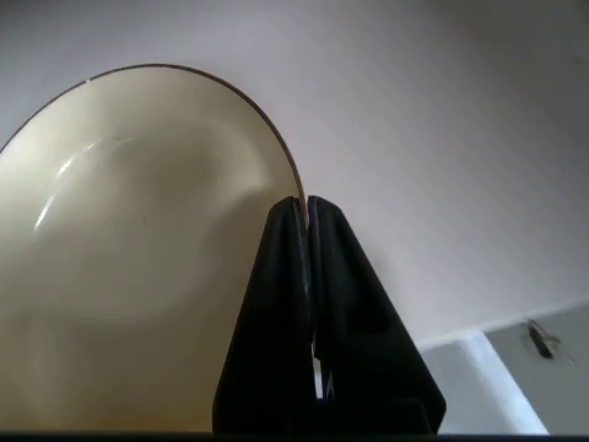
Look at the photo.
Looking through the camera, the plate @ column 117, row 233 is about 16.1 centimeters away.
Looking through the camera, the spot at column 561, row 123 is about 15.4 centimeters away.
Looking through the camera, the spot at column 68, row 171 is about 16.6 centimeters away.
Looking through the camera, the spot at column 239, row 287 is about 14.7 centimeters away.
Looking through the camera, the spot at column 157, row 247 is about 15.8 centimeters away.
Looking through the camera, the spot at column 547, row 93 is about 15.8 centimeters away.
